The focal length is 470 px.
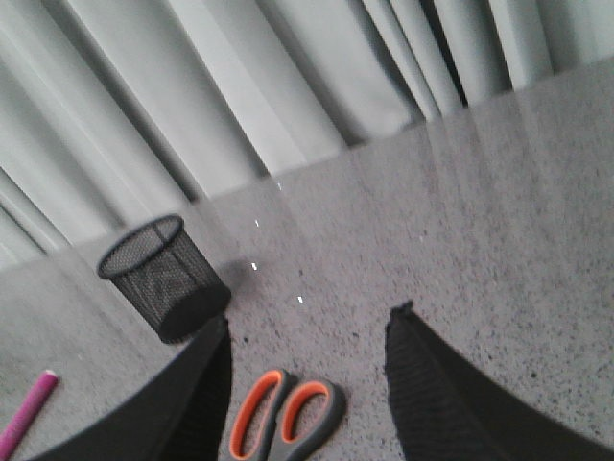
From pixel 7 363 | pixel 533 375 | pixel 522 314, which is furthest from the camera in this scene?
pixel 7 363

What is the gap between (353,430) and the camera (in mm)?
289

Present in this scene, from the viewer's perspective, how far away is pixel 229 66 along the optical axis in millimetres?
630

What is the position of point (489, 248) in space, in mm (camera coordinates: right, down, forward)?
(138, 21, 364)

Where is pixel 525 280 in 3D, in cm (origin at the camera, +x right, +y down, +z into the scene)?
(14.6, 4.1, 32.3)

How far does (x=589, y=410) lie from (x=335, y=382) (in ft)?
0.501

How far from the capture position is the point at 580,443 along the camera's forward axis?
0.061 m

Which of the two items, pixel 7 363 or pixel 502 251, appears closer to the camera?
pixel 502 251

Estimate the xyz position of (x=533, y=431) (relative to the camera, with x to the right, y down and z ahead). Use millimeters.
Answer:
(30, 29, 64)

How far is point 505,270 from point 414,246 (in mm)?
87

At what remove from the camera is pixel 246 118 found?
2.216 feet

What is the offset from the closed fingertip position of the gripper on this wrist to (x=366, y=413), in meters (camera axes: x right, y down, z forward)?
(0.034, 0.088, 0.177)

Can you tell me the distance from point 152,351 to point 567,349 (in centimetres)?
36.3

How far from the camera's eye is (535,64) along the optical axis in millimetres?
588

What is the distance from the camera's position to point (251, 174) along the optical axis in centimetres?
73.6

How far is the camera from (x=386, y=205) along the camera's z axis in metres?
0.490

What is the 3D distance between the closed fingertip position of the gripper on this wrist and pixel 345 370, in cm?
22.7

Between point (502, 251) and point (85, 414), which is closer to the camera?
point (502, 251)

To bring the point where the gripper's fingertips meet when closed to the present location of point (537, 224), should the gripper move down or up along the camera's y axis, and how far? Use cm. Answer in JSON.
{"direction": "up", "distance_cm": 2.9}

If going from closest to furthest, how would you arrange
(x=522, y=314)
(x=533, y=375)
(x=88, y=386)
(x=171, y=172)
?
(x=533, y=375) < (x=522, y=314) < (x=88, y=386) < (x=171, y=172)

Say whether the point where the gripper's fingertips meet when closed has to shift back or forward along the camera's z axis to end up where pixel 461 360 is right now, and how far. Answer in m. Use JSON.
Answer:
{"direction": "back", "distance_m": 0.030}

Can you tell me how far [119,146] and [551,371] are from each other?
65.4 centimetres

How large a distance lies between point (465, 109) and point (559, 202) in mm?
252

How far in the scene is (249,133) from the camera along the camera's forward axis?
690 mm

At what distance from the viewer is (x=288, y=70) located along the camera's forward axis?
632 millimetres

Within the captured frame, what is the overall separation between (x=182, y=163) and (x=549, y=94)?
52.0cm

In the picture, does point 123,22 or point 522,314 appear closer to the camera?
point 522,314
